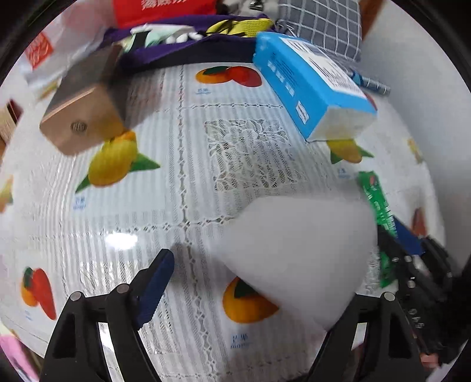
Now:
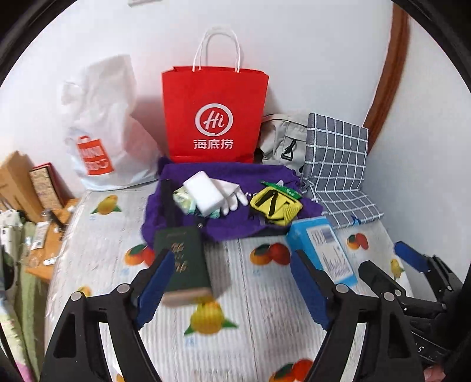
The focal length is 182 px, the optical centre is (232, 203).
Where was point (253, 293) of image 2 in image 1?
[193, 114]
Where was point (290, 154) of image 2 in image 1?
[260, 5]
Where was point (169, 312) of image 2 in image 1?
[69, 162]
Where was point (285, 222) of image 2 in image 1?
[248, 35]
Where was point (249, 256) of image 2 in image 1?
[194, 76]
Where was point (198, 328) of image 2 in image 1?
[96, 177]
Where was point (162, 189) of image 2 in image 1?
[100, 46]
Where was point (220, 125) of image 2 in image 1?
out of view
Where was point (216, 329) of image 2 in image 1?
[121, 174]
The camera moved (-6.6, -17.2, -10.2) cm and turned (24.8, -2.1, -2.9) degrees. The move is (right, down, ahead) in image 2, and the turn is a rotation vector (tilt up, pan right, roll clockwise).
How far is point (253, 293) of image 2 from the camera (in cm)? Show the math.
Match in image 1: (193, 114)
Lens distortion: too large to triangulate
Depth ≈ 28.9 cm
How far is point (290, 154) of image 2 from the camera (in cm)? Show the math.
Match in image 1: (260, 5)
Lens distortion: too large to triangulate
Depth ≈ 47.0 cm
